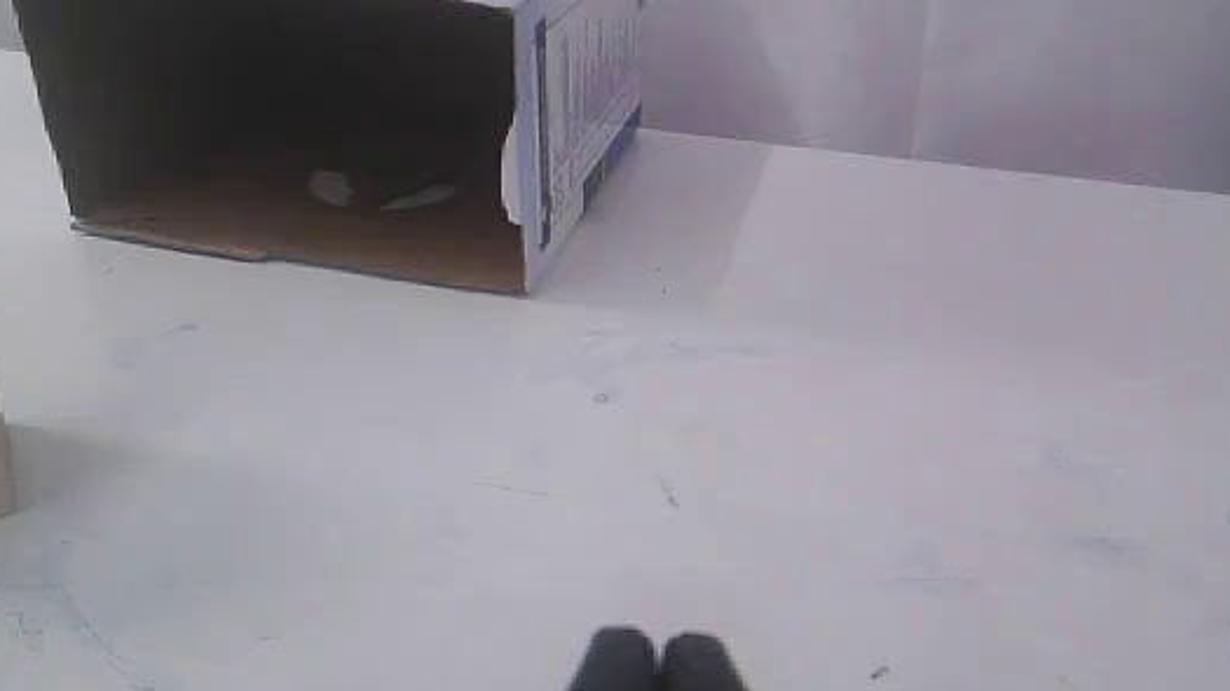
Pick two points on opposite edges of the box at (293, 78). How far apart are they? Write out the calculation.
Physical size ≈ 30.8 cm
Opposite edges: (30, 60), (637, 102)
Size in the image = √((637 - 30)² + (102 - 60)²) = 608 px
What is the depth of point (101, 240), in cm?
57.0
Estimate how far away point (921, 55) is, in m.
0.750
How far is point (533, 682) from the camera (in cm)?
34.7
